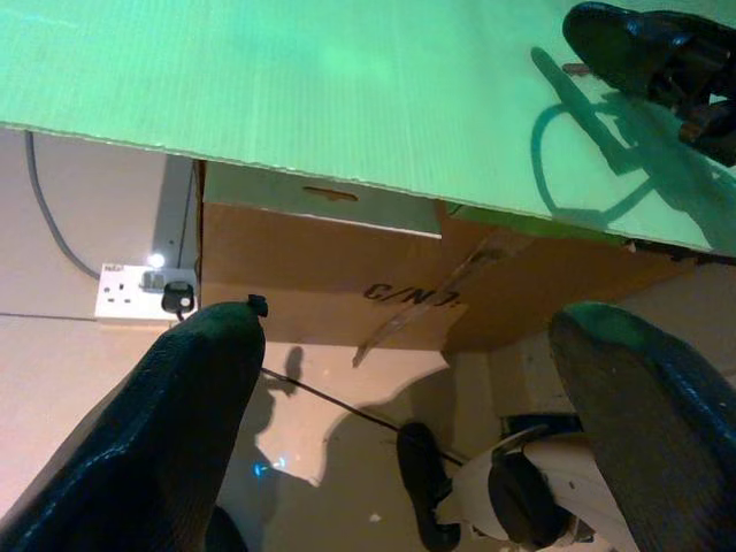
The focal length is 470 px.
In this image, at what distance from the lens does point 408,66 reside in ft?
0.712

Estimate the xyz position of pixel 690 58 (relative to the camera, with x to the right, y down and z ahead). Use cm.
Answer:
(14.6, -10.1, 21.2)

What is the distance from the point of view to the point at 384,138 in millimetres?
193

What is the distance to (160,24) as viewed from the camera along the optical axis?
0.175 m

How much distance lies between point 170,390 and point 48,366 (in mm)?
685

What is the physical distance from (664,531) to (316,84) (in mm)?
182

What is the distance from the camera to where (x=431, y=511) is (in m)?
0.726

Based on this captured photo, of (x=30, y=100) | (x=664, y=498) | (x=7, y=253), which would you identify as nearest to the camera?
(x=664, y=498)

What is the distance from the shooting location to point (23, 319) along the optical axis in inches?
24.42

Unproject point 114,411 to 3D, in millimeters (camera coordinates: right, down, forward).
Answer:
(-34, 18, 62)

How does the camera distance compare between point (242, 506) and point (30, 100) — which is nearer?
point (30, 100)

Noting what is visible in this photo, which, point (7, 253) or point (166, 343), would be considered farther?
point (7, 253)

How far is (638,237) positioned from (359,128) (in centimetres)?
15.1

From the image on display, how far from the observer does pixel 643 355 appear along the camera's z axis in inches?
2.90

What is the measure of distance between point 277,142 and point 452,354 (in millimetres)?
715

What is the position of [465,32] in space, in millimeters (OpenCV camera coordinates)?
(49, -129, 243)

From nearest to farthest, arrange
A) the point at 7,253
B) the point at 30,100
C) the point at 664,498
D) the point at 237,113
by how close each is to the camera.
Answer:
the point at 664,498
the point at 30,100
the point at 237,113
the point at 7,253

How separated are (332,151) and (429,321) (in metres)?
0.480

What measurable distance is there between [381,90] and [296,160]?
0.195 feet

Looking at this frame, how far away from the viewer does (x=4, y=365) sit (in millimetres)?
596

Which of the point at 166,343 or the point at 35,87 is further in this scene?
the point at 35,87

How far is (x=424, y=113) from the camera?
208 millimetres

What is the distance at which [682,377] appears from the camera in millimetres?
68
